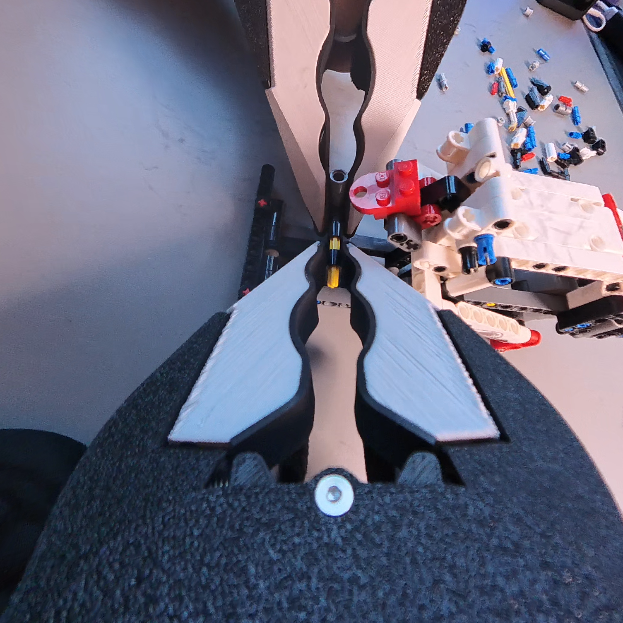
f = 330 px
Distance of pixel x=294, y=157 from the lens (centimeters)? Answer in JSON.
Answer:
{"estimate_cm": 14.3}
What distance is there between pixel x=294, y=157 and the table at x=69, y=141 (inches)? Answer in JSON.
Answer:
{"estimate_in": 4.3}
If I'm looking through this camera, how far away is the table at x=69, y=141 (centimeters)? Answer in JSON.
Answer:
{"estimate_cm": 16.2}
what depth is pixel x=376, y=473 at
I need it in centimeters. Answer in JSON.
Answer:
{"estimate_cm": 15.6}
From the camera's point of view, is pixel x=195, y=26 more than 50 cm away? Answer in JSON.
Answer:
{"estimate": false}
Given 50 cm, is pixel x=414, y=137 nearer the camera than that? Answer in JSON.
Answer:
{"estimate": true}
